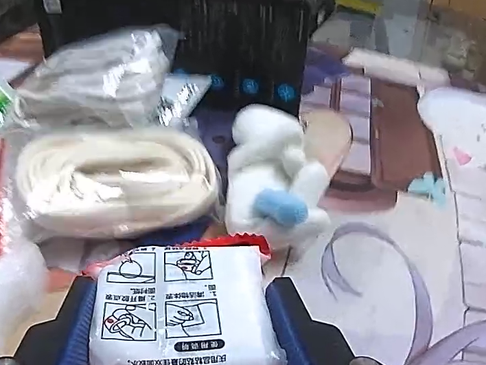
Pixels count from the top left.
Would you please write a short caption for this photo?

A gripper holds a printed white packet above a colourful illustrated surface scattered with assorted items.

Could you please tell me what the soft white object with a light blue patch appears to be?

It appears to be a small plush toy.

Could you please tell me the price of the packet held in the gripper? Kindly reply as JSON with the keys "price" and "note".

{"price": null, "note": "I'm sorry, but the price can't be determined from this photo."}

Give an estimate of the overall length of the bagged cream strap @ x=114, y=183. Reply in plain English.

Physically, the bagged cream strap @ x=114, y=183 is about 8.4 cm in length.

